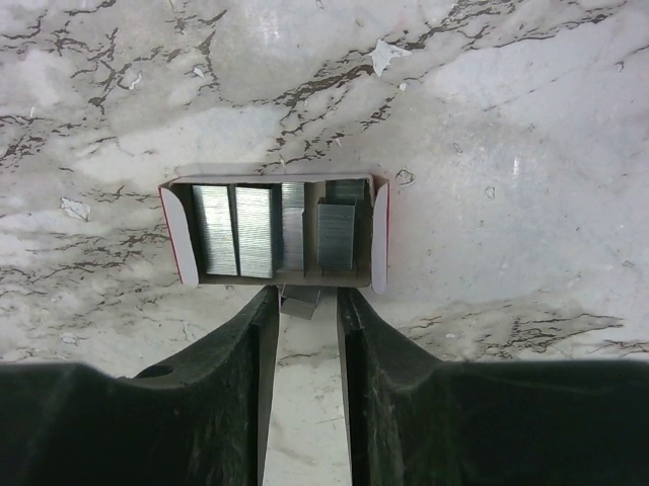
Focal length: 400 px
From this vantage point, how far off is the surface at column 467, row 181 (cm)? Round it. It's about 13 cm away.
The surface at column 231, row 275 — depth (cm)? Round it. Around 15 cm.
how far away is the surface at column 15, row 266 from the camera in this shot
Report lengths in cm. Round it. 16 cm, roughly.
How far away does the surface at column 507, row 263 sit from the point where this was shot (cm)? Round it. The camera is 14 cm from the surface at column 507, row 263.
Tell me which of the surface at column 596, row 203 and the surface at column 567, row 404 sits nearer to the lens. Pretty sure it's the surface at column 567, row 404.
